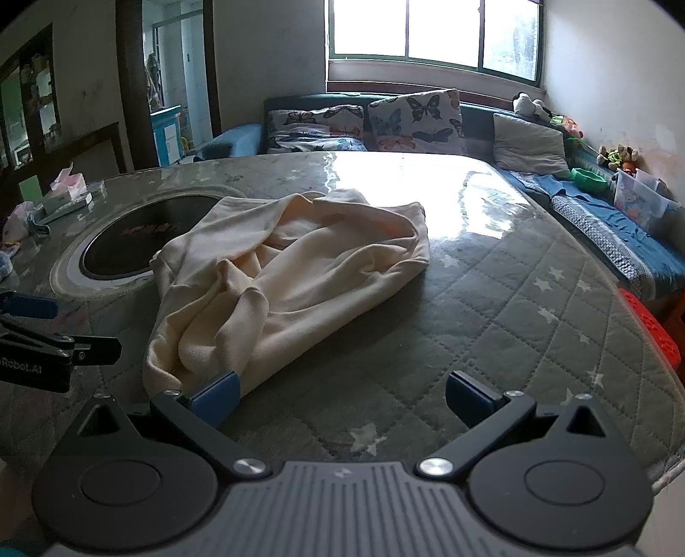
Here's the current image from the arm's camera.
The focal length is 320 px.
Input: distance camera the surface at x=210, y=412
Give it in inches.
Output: 3.8 in.
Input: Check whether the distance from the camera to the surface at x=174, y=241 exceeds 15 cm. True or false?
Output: True.
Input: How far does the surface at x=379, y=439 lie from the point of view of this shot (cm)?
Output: 16.5 cm.
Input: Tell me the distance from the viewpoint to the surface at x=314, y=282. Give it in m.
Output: 0.248 m.
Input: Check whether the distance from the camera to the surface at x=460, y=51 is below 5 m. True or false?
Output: True.
